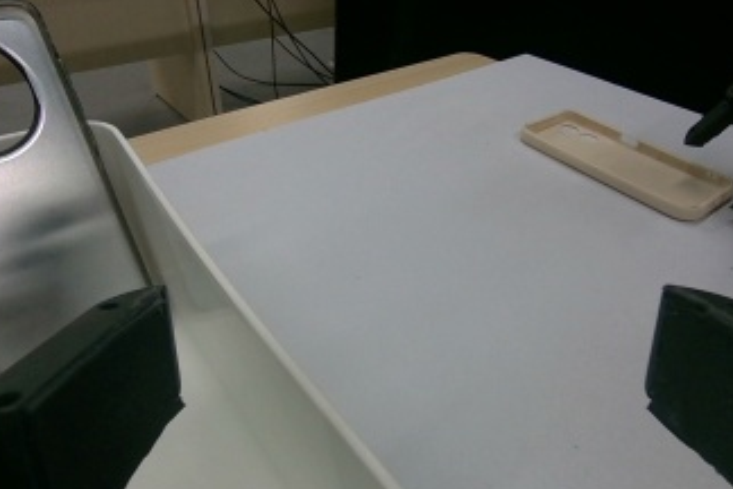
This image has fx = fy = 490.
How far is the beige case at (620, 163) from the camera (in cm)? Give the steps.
Physical size ≈ 17.0 cm
Opposite edges: (530, 125), (720, 205)
Size in the image = √((720 - 530)² + (205 - 125)²) = 206 px
Depth = focal length · physical size / size in the image = 490 · 17.0 / 206 = 40.4 cm
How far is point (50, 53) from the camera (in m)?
0.23
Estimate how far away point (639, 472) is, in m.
0.22
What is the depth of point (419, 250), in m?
0.33
